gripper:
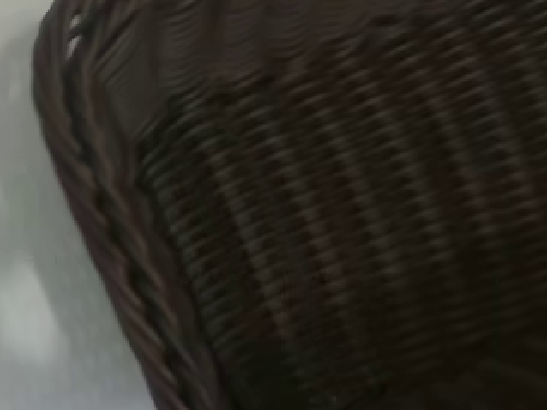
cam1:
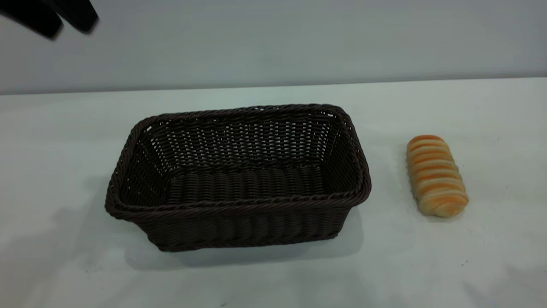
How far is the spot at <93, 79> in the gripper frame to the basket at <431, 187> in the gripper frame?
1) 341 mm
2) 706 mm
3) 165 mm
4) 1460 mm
3

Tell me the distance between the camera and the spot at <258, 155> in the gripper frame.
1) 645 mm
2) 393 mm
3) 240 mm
2

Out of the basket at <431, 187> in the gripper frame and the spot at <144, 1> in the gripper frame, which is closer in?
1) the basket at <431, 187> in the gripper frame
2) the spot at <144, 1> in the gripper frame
2

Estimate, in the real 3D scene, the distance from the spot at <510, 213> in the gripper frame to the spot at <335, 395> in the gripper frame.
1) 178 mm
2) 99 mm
2

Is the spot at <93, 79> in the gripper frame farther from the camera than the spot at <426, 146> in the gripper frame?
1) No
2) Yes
1

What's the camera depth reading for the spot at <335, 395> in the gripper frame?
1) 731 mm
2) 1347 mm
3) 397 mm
3

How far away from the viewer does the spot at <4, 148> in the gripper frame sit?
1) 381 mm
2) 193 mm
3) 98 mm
1

